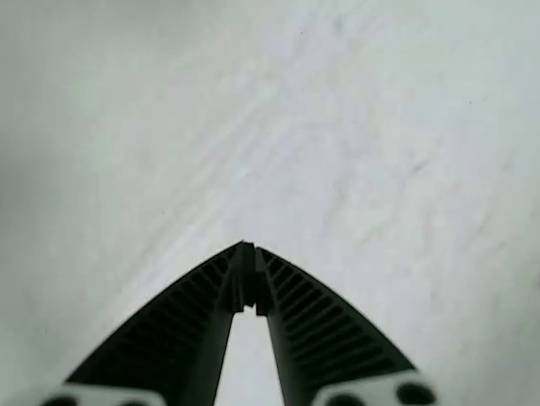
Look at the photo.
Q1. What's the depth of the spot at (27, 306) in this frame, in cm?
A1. 22.3

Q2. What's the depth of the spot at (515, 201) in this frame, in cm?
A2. 23.0

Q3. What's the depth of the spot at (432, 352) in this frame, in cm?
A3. 24.7

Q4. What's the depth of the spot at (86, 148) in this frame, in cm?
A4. 20.7

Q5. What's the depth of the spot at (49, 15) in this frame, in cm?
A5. 19.3

